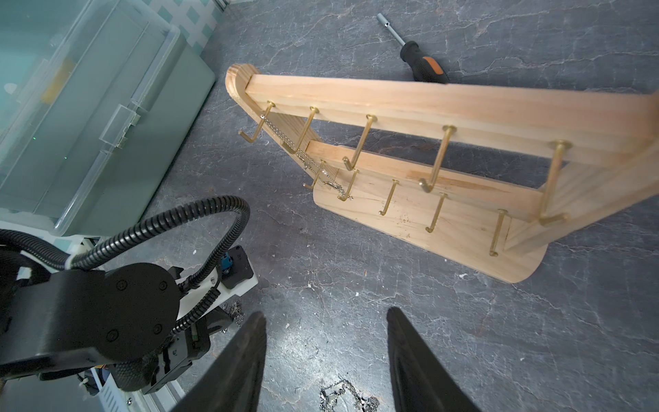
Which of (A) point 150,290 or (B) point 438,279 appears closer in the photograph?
(A) point 150,290

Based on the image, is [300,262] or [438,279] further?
[300,262]

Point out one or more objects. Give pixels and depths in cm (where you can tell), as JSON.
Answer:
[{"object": "thin chain", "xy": [285, 137]}, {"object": "light-wood jewelry display stand", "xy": [428, 103], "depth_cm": 11.5}, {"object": "screwdriver", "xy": [424, 65], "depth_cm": 29.3}]

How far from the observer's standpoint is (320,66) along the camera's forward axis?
0.419 m

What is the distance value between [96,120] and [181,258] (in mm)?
275

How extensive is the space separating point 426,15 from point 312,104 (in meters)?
0.338

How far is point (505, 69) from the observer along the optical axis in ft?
0.931

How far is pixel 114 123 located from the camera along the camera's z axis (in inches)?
16.44

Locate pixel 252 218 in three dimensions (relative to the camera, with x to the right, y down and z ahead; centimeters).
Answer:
(-11.9, 2.9, 38.0)

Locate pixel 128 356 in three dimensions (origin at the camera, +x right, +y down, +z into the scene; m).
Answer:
(-0.124, 0.093, 0.146)

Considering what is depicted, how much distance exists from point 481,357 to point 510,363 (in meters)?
0.022

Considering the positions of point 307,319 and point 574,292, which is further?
point 307,319

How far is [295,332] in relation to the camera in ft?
0.959

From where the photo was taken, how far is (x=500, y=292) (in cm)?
22.1

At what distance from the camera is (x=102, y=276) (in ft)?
0.478

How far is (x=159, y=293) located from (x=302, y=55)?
1.429 ft

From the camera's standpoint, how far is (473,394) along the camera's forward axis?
0.208 metres

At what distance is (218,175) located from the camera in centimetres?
44.9
